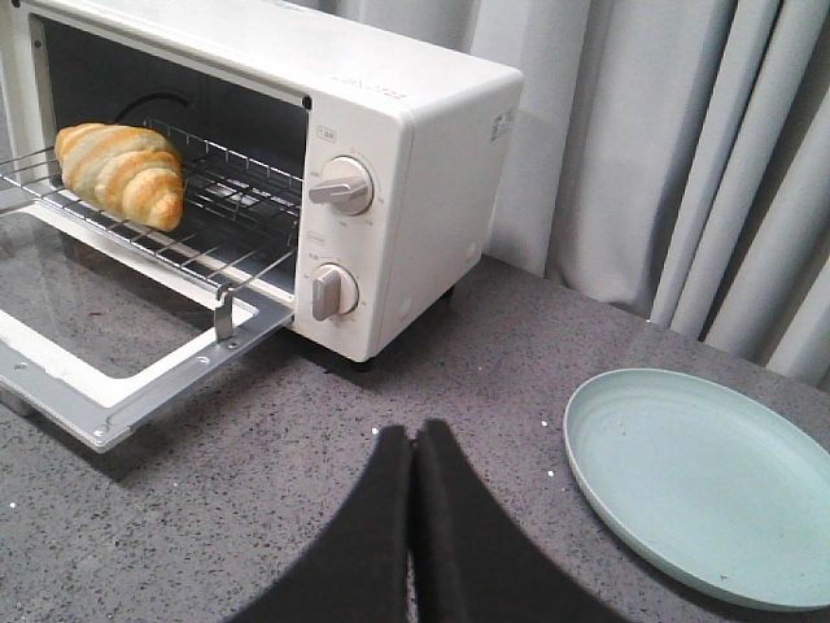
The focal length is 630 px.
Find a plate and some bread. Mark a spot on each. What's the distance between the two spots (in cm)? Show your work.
Plate: pixel (713, 487), depth ~ 44.4 cm
Bread: pixel (122, 169), depth ~ 45.8 cm
Difference in the image plane ~ 47.3 cm
Depth difference = 45.8 - 44.4 = 1.4 cm
Distance = sqrt(difference in the image plane**2 + depth difference**2) = sqrt(47.3**2 + 1.4**2) = 47.3 cm
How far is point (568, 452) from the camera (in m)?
0.42
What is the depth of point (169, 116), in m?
0.63
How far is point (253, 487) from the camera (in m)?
0.38
